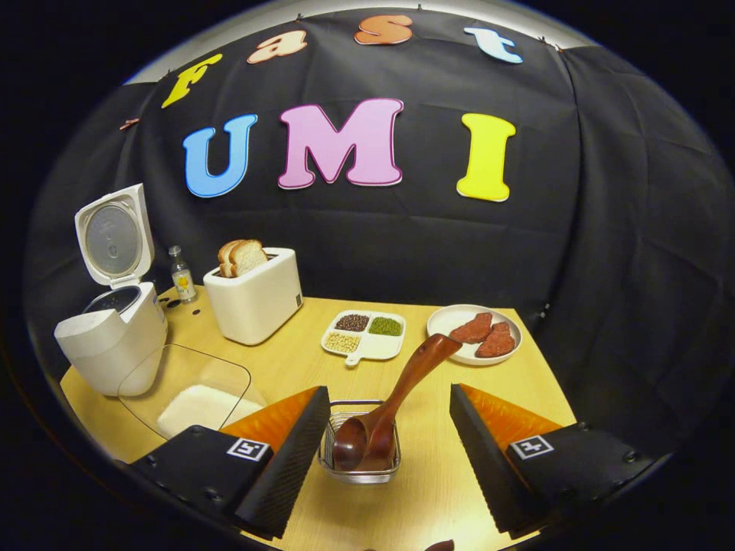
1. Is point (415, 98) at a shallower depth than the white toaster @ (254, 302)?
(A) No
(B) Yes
(A) No
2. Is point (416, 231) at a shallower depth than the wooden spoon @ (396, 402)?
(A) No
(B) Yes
(A) No
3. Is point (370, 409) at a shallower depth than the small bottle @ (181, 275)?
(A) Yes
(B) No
(A) Yes
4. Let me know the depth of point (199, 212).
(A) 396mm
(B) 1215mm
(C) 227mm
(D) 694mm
(D) 694mm
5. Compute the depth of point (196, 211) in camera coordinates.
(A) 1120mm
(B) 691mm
(B) 691mm
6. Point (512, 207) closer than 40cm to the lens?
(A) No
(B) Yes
(A) No
